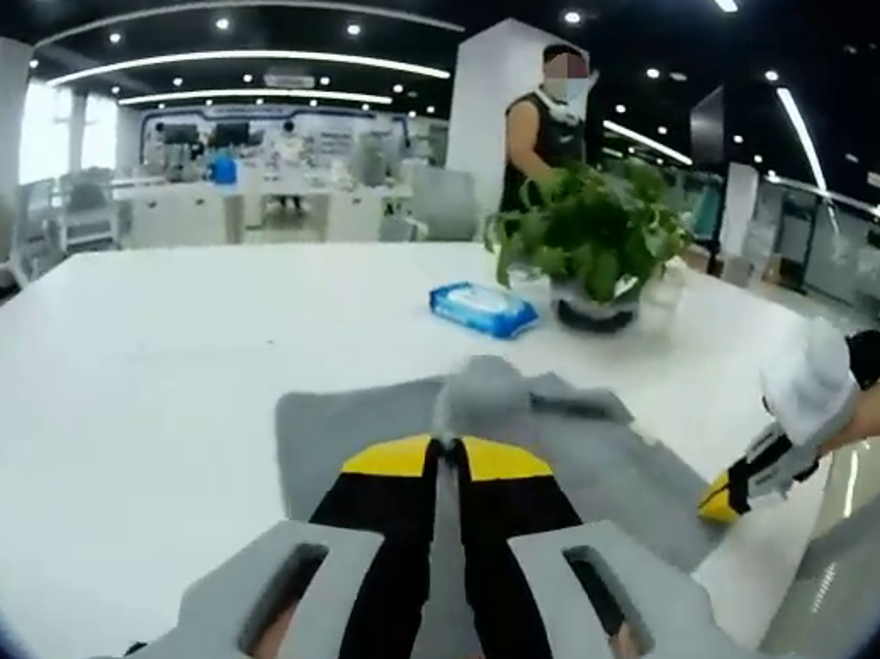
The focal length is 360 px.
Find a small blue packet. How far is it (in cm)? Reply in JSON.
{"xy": [498, 313], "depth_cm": 57.3}
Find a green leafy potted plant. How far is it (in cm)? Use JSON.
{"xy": [600, 233], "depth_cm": 54.5}
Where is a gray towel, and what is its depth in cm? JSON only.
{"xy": [622, 479], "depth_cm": 28.0}
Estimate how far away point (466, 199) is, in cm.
252.5
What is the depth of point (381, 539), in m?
0.063
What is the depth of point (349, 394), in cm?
38.4
